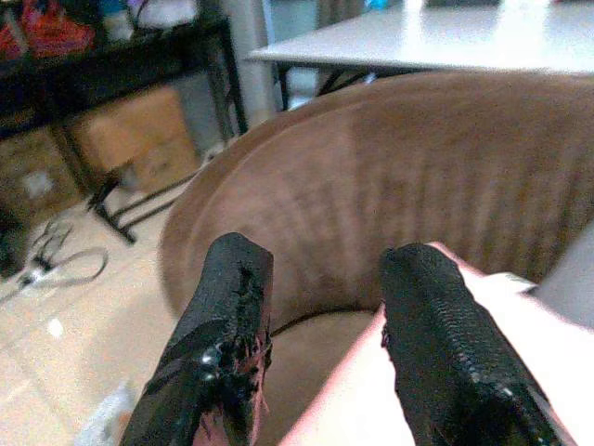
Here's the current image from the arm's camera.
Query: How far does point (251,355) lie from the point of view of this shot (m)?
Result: ~0.065 m.
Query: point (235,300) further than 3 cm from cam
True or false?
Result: True.
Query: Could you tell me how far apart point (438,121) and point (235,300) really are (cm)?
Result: ~47.7 cm.
